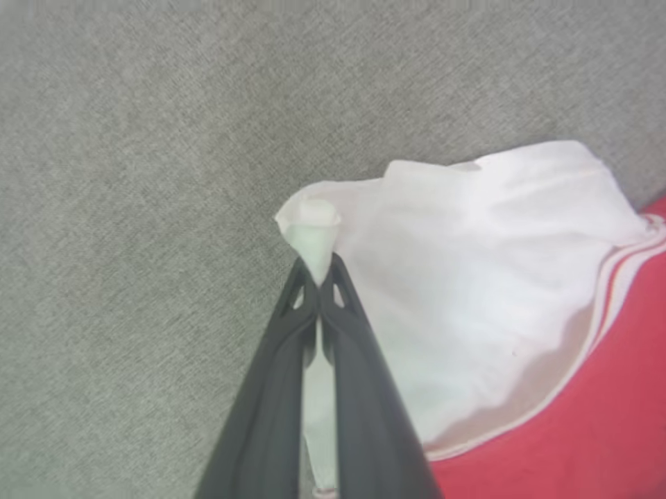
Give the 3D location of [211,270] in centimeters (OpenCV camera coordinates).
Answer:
(-4.9, 0.9, 14.0)

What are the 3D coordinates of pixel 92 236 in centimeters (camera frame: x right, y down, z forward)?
(-10.0, -0.5, 14.0)

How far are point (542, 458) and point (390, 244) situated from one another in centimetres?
11.8

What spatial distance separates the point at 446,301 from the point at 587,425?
3.46 inches

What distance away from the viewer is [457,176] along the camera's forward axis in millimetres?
132

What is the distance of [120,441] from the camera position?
0.152 metres

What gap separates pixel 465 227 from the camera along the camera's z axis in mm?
137

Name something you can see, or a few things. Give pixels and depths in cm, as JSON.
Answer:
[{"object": "white sleeve", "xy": [479, 277], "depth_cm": 13.9}]

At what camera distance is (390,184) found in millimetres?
133

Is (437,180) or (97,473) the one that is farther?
(97,473)

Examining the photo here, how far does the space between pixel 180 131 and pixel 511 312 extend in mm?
153

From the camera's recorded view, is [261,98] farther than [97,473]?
No

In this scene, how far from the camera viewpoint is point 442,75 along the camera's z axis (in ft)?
0.419

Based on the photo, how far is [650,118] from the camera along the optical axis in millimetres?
128

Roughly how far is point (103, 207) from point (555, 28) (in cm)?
19.4

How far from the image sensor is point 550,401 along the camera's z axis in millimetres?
144

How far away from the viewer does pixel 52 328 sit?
14.6 centimetres
